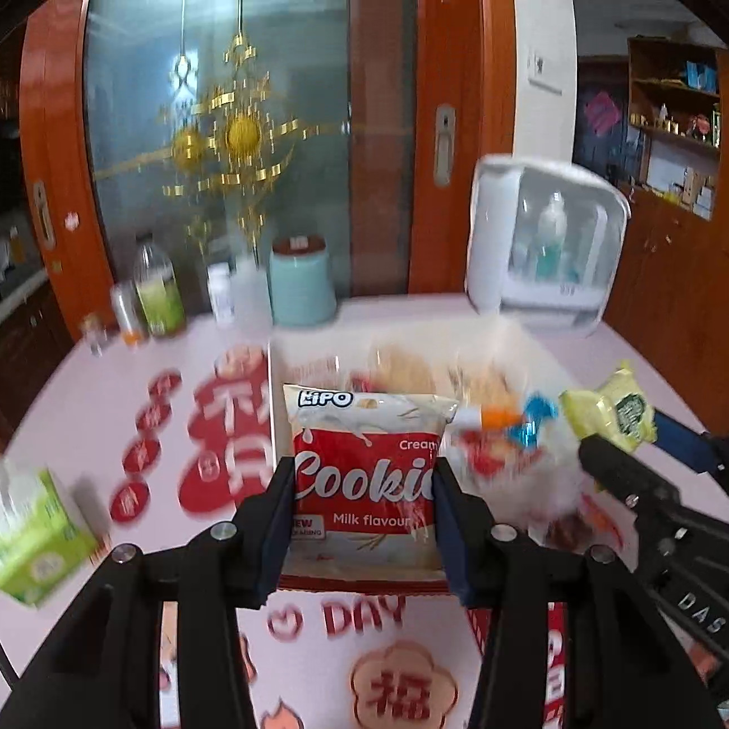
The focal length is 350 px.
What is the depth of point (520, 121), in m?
0.454
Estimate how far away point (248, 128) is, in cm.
43.9
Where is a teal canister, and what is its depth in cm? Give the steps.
Position in the image: (303, 297)
Edges: (269, 285), (330, 277)
Span in the image = √((330 - 269)² + (285 - 277)²) = 62 px
Real span ≈ 9.8 cm
Depth = focal length · real span / span in the image = 350 · 9.8 / 62 = 55.3 cm
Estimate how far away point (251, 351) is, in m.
0.520
